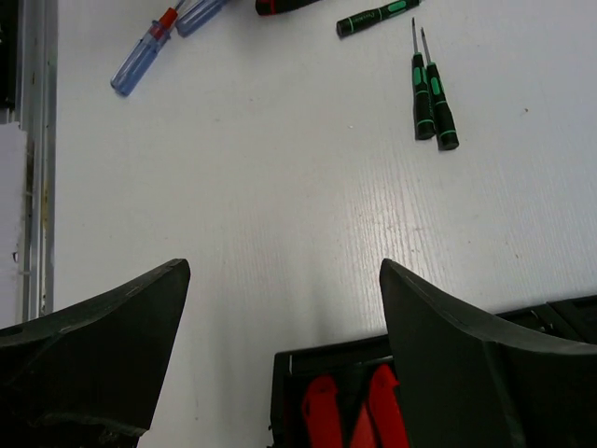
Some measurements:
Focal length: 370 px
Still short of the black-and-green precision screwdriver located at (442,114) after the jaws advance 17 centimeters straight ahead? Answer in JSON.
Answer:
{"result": true}
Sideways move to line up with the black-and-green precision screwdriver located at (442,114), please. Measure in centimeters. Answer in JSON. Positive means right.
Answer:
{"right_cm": 15.0}
